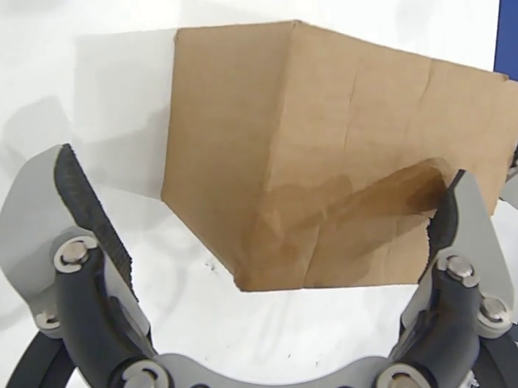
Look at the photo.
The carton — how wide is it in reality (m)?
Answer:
roughly 0.081 m
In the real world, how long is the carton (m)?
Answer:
That's around 0.144 m.
